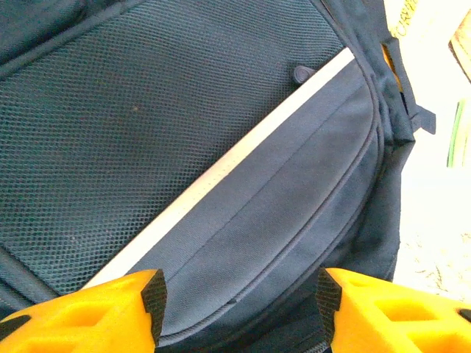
<question>Do we move right or left to line up with the backpack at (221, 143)?</question>
<answer>left</answer>
<question>To have my jaws aim straight at the backpack, which way in my camera view: up or down?</question>
<answer>up</answer>
<question>How far away from the viewer does the backpack sit in centimeters?</question>
<answer>16.3 cm</answer>
